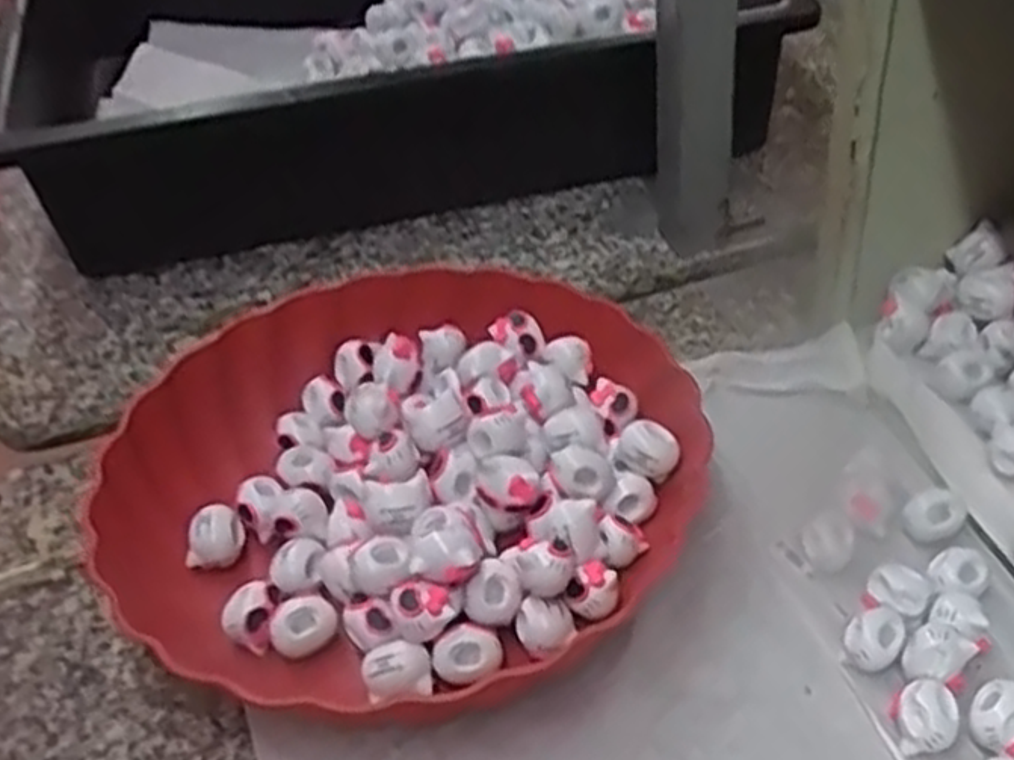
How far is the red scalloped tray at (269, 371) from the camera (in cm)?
46.4
